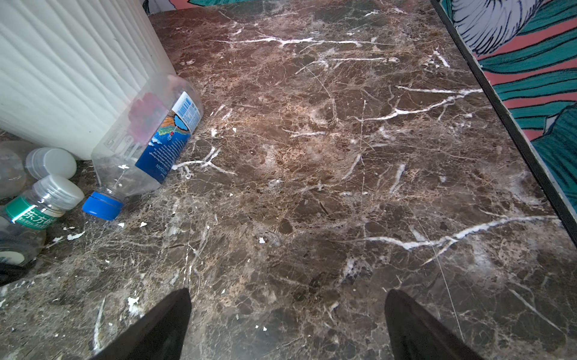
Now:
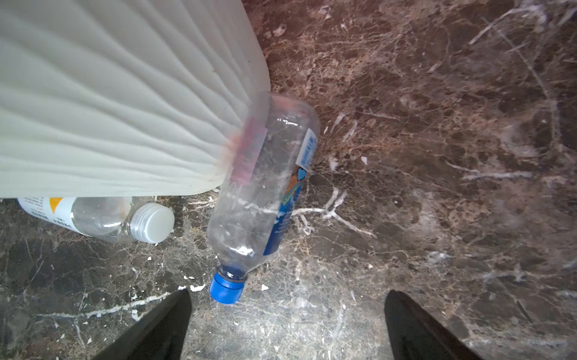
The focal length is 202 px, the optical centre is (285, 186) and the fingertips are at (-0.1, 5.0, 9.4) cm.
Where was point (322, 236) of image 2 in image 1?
[199, 178]
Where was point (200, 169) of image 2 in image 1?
[99, 113]
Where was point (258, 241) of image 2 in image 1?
[132, 154]
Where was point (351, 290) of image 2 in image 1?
[215, 213]
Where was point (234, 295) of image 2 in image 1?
[109, 211]
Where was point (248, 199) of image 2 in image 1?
[131, 130]
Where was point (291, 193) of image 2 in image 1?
[168, 130]
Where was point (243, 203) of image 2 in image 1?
[126, 133]
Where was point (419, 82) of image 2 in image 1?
[269, 89]
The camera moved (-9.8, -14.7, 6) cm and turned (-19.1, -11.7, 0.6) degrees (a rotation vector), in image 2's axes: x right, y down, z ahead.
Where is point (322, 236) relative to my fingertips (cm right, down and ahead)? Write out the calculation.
In image 1: (199, 178)
Lens distortion: small
With the camera's turn undone = (199, 178) rotated by (19.1, 11.7, -0.6) degrees = (240, 110)
Disparity in y = 110 − 236 = -126 px
Pixels from centre = 110 − 186 = -76 px
Depth = (focal length × move down − pixels from centre × move ahead) ÷ disparity = (202 × (-14.7) − (-76) × 6) ÷ (-126) = (-2969.4 − (-456)) ÷ (-126) = -2513.4 ÷ (-126) = 19.9 cm
Right of the camera ≈ 3.6 cm
Down from the camera ≈ 4.6 cm
From the fingertips = (right, down, depth) − fingertips = (3.6, 4.6, 19.9) − (-0.1, 5.0, 9.4) = (3.7, -0.4, 10.5) cm
Between the fingers? no
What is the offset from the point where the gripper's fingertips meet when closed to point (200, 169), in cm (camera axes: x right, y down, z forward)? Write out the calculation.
In image 1: (99, 113)
Lens distortion: small
With the camera's turn undone = (99, 113) rotated by (19.1, 11.7, -0.6) degrees = (138, 46)
Disparity in y = 46 − 169 = -123 px
Pixels from centre = 46 − 186 = -140 px
Depth = (focal length × move down − pixels from centre × move ahead) ÷ disparity = (202 × (-14.7) − (-140) × 6) ÷ (-123) = (-2969.4 − (-840)) ÷ (-123) = -2129.4 ÷ (-123) = 17.3 cm
Right of the camera = (x − centre x) × depth ÷ focal length = (200 − 285) × 17.3 ÷ 202 = -7.3 cm
Down from the camera = (y − centre y) × depth ÷ focal length = (169 − 186) × 17.3 ÷ 202 = -1.5 cm
From the fingertips = (right, down, depth) − fingertips = (-7.3, -1.5, 17.3) − (-0.1, 5.0, 9.4) = (-7.2, -6.5, 7.9) cm
Between the fingers? no
